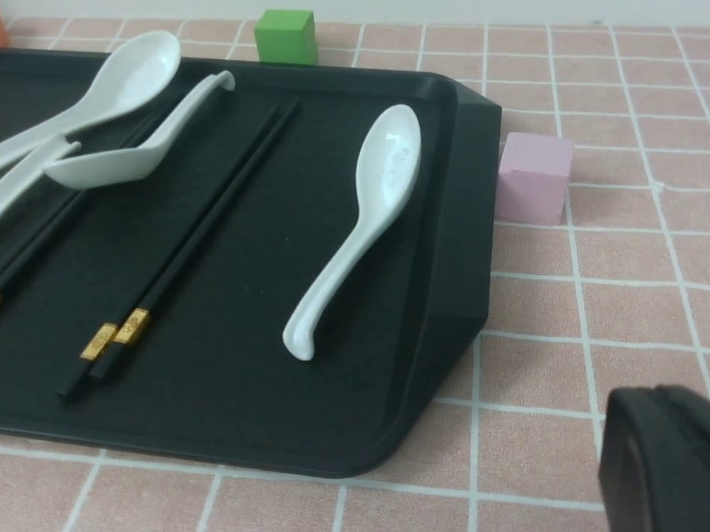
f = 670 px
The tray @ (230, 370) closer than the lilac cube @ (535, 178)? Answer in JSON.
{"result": true}
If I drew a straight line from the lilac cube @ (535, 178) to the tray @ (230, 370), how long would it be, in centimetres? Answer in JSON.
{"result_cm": 18.8}
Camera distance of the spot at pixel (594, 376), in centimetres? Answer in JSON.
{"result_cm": 29.6}
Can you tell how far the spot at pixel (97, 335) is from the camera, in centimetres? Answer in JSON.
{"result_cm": 31.5}
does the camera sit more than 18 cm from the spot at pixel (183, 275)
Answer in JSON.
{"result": true}
